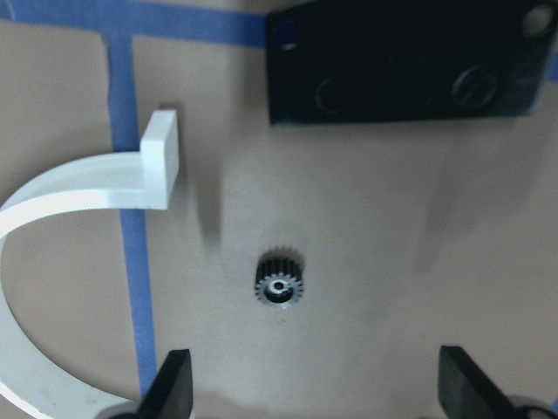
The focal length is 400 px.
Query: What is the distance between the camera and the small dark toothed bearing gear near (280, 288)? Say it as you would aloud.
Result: Eighteen centimetres.
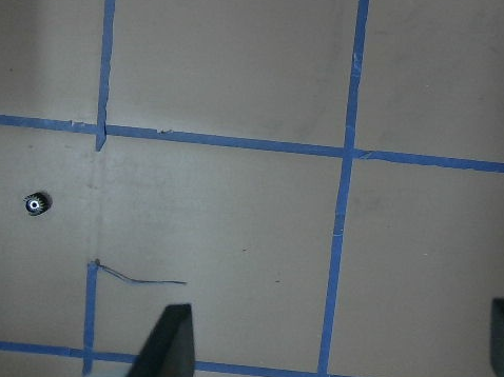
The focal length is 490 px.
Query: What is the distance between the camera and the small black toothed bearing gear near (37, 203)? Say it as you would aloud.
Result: Forty-nine centimetres.
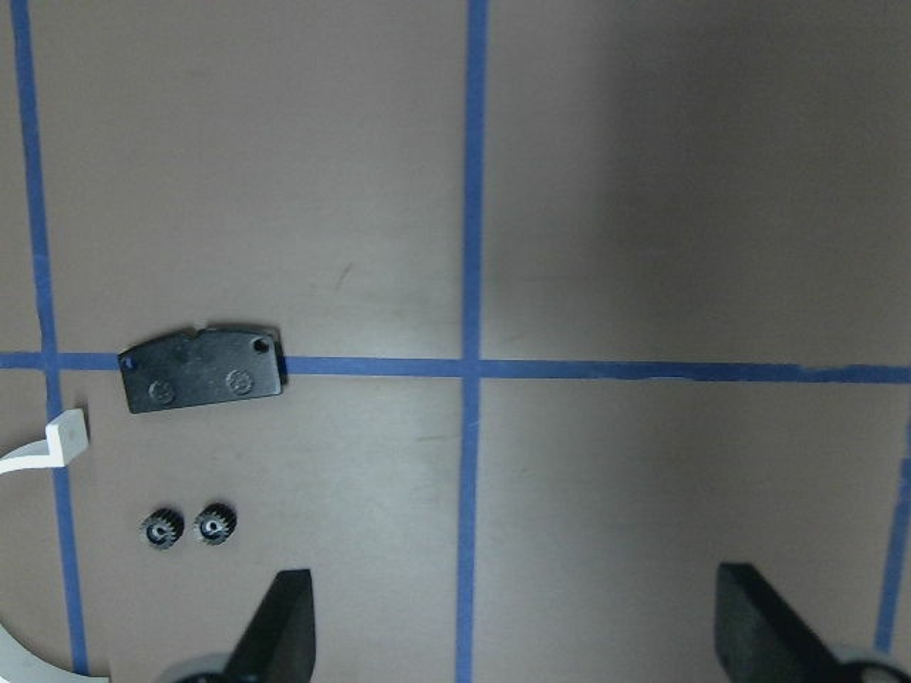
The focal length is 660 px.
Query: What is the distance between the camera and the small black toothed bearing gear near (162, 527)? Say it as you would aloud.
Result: Thirty-eight centimetres.
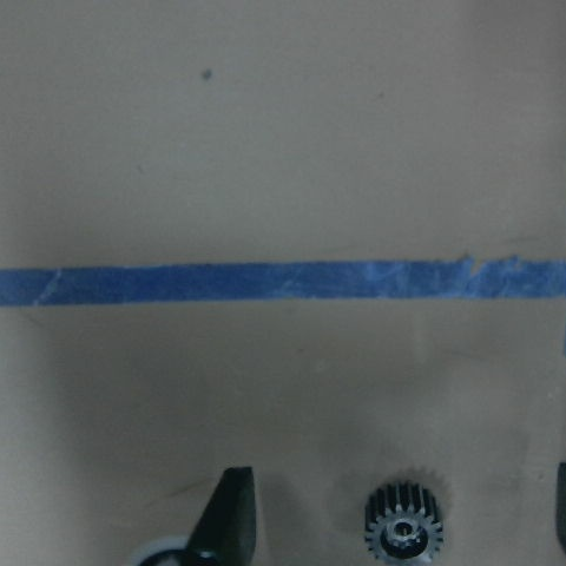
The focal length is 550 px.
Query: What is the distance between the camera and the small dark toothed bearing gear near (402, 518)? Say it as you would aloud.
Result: Fifteen centimetres.
